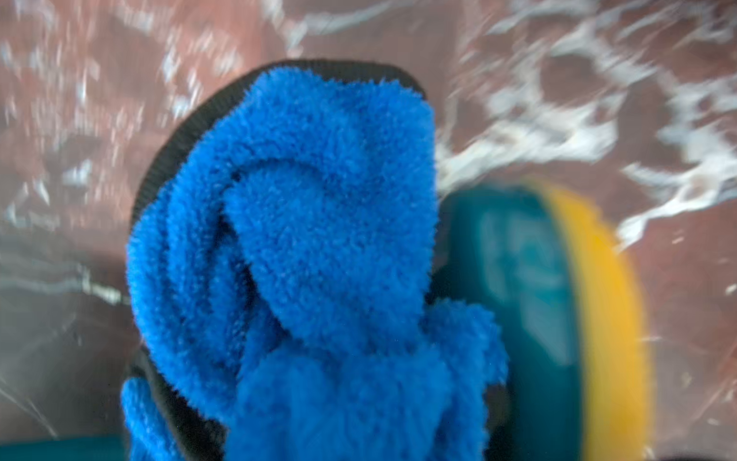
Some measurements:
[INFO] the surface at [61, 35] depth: 0.120 m.
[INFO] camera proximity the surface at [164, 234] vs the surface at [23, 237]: The surface at [164, 234].
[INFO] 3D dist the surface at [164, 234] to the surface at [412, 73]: 0.109 m.
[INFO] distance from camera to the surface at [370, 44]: 0.128 m.
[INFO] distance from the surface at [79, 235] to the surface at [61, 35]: 0.086 m.
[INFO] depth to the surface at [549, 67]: 0.133 m.
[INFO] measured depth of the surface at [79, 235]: 0.145 m.
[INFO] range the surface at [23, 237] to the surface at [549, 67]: 0.256 m.
